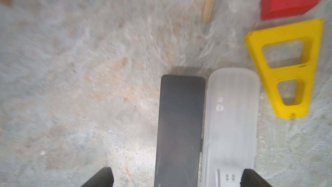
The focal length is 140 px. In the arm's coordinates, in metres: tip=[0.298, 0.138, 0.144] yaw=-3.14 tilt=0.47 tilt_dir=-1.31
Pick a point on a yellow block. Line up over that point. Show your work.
Yellow block: pixel (286, 68)
Spot straight below the gripper: (187, 131)
Offset right in the picture ≈ 0.142 m
Offset up in the picture ≈ 0.089 m
Picture right, in the arm's axes = (cos(yaw), sin(yaw)) = (cos(-3.14), sin(-3.14)) = (-1.000, -0.002)
Picture up, in the arm's axes = (-sin(yaw), cos(yaw)) = (0.002, -1.000)
Move = offset right × picture right + offset up × picture up = 0.142 × (-1.000, -0.002) + 0.089 × (0.002, -1.000) = (-0.142, -0.089) m
New position = tip + move = (0.298, 0.138) + (-0.142, -0.089) = (0.156, 0.049) m
Length of the move = √((-0.142)² + (-0.089)²) = 0.168 m
Lined up already (within 0.02 m)? 0.168 ≥ 0.02, so no
